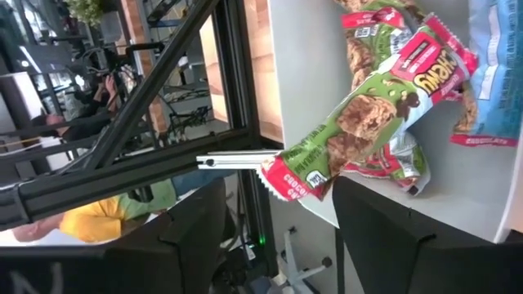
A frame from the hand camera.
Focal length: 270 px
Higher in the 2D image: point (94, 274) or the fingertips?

The fingertips are higher in the 2D image.

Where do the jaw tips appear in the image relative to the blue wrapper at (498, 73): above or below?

The jaw tips appear below the blue wrapper at (498, 73) in the image.

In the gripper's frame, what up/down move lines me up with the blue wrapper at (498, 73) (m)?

Move the gripper 0.043 m up.

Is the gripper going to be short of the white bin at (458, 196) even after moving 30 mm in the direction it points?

yes

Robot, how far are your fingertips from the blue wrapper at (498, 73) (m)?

It's 0.117 m.

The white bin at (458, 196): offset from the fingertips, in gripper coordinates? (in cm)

It's 12.5 cm right, 4.1 cm down and 6.1 cm forward in the gripper's frame.

